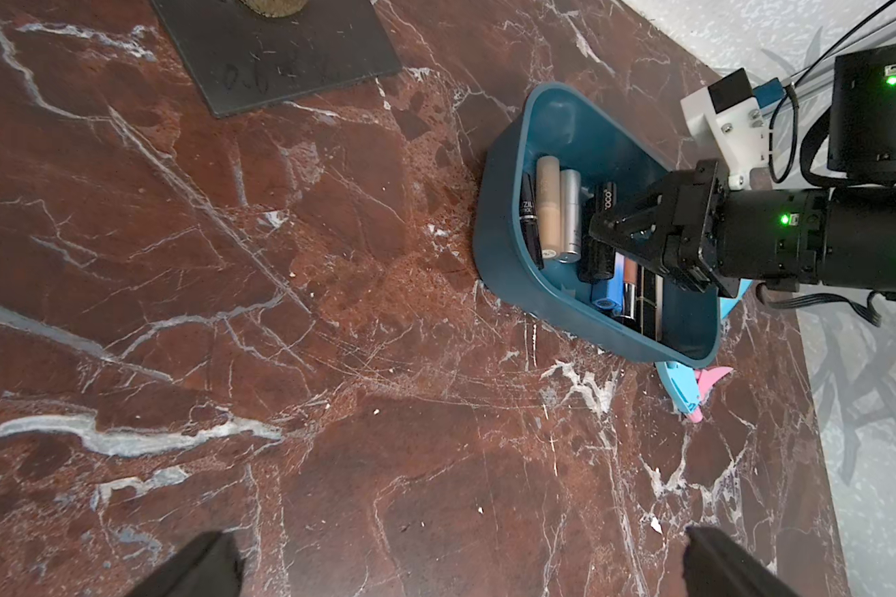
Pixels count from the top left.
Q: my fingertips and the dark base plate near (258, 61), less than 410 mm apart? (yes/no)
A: yes
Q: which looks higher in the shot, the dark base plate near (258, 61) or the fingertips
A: the dark base plate near (258, 61)
